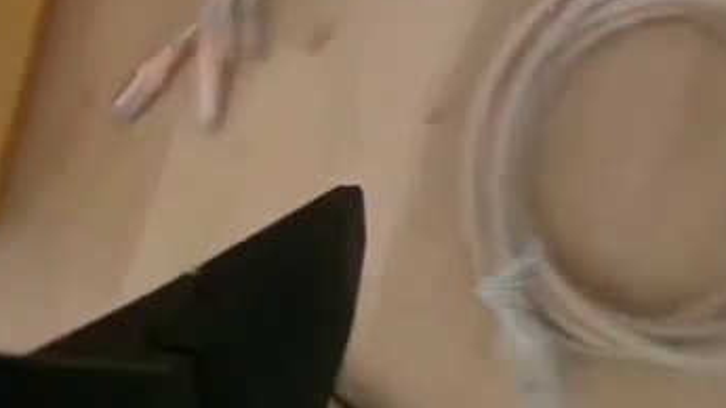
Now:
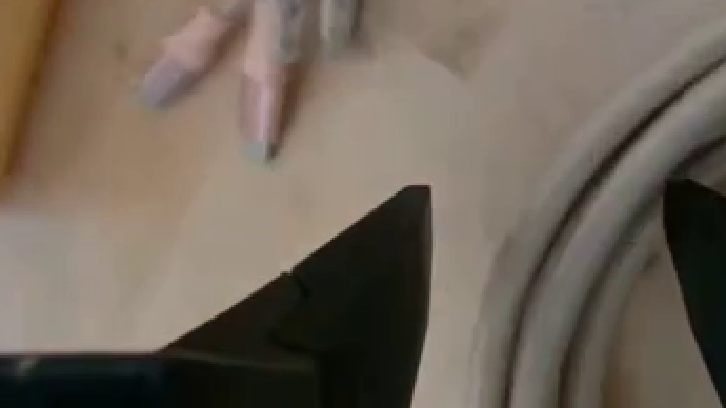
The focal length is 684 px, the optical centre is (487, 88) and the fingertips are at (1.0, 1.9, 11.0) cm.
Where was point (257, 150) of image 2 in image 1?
[209, 127]
